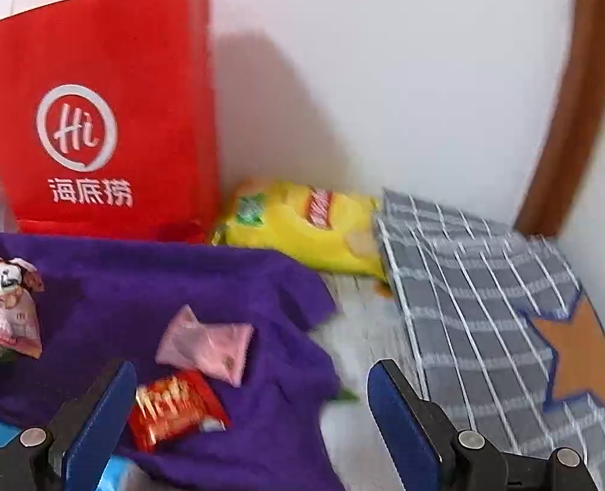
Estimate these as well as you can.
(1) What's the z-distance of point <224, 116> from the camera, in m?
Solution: Depth: 0.390 meters.
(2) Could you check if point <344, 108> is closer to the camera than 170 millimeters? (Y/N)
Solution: N
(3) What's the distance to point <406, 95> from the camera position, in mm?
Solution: The depth is 389 millimeters.
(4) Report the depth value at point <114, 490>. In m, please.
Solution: 0.146 meters from the camera.
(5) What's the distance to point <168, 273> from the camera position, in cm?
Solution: The depth is 33.9 centimeters.
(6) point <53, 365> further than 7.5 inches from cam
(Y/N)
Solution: Y
